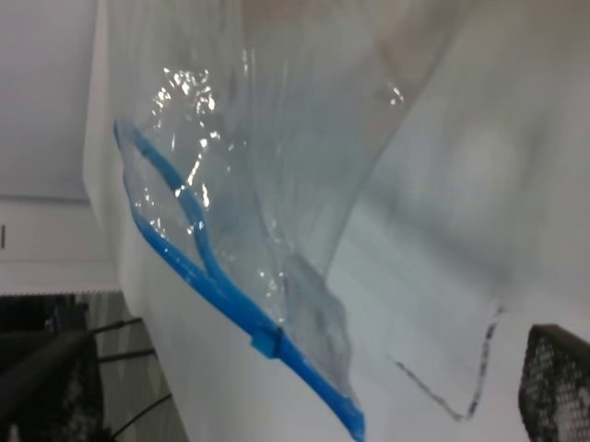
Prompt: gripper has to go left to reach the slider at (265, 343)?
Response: yes

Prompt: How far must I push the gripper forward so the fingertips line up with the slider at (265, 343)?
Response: approx. 5.0 cm

